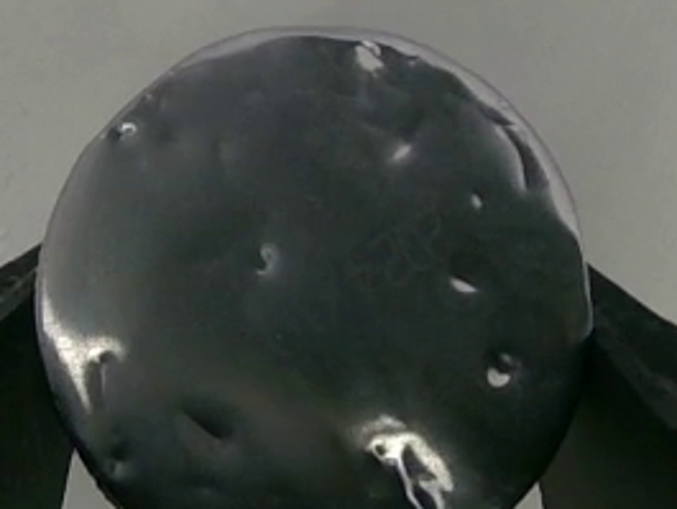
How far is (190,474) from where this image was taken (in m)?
0.091

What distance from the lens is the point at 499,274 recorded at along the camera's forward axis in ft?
0.312

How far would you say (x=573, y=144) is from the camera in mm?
262

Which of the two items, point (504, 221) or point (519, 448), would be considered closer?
point (519, 448)

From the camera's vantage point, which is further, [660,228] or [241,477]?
[660,228]

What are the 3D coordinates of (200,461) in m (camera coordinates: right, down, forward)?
(-0.012, 0.018, 0.091)

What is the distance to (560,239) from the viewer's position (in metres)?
0.098

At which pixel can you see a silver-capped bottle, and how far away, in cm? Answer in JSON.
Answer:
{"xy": [312, 303], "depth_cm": 9.1}

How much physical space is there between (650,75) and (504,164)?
0.187 meters

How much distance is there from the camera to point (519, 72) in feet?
0.852

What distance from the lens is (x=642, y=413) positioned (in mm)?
87

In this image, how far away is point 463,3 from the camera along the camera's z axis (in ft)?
0.845

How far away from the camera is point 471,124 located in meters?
0.097

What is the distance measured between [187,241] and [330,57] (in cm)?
2.3

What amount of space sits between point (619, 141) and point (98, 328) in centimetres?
20.1

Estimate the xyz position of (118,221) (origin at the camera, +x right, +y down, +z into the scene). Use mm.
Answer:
(-21, -3, 94)
